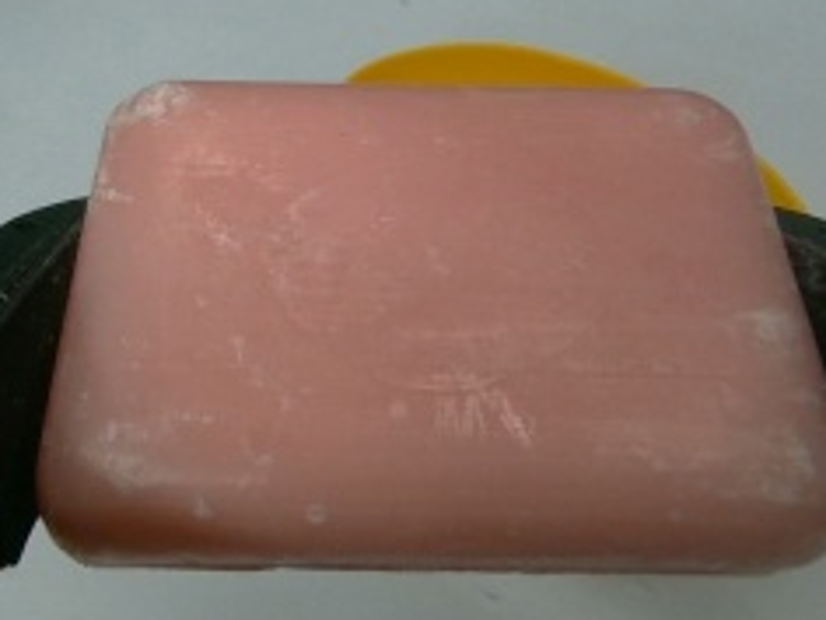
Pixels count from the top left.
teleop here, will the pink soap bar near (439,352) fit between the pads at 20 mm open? no
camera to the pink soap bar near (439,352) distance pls 71 mm
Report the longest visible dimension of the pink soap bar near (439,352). 72 mm
